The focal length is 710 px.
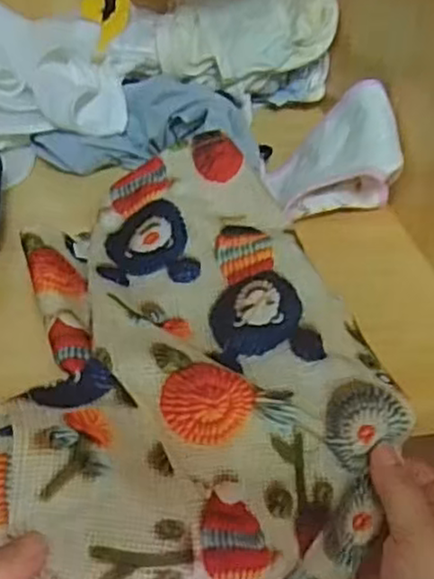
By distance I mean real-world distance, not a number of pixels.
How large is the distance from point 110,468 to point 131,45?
452mm

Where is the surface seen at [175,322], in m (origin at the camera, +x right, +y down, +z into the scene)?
(-0.026, 0.021, 0.445)

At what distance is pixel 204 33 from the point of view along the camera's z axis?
665mm

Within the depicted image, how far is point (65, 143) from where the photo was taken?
0.600 meters

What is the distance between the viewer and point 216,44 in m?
0.654

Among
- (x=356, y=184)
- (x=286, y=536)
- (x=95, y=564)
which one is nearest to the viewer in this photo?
(x=95, y=564)

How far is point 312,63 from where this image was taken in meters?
0.688

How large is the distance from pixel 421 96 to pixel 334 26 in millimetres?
164

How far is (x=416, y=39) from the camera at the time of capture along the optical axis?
52.5 centimetres

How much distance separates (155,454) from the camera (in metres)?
0.351

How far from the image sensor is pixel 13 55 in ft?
2.151

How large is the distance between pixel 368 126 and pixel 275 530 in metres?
0.308

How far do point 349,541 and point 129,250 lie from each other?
247 millimetres

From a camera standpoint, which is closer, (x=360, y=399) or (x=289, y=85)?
(x=360, y=399)

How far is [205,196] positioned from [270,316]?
116mm

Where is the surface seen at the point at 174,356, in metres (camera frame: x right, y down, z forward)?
(-0.024, 0.038, 0.392)

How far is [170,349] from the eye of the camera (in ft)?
1.299

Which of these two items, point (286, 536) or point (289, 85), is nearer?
point (286, 536)

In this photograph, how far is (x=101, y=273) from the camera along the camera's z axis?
0.467 m

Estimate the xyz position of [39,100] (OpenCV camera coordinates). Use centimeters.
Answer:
(-15.2, -16.2, 61.5)

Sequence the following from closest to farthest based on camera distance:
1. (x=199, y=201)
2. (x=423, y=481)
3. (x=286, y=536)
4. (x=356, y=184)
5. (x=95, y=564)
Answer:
1. (x=95, y=564)
2. (x=286, y=536)
3. (x=423, y=481)
4. (x=199, y=201)
5. (x=356, y=184)

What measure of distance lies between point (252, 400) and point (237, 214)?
160 millimetres

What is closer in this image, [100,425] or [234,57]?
[100,425]
